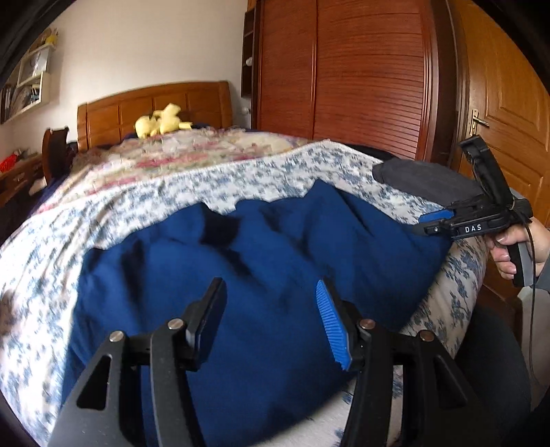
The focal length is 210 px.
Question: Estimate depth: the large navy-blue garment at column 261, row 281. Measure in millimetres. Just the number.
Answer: 206

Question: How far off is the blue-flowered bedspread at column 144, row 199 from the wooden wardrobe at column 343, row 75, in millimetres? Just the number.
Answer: 1071

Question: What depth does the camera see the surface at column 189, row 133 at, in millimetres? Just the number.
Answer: 1382

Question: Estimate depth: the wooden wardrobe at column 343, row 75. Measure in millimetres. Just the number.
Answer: 839

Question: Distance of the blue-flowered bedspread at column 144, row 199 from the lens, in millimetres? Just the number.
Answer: 482

